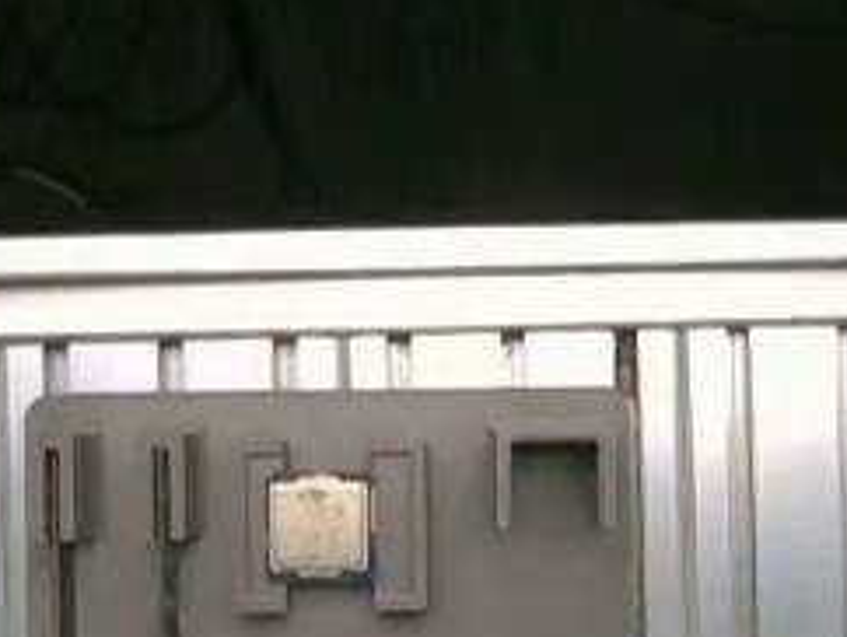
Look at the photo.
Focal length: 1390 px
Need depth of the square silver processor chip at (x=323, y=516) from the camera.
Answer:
about 46.6 cm
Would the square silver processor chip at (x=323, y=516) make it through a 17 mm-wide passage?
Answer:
no
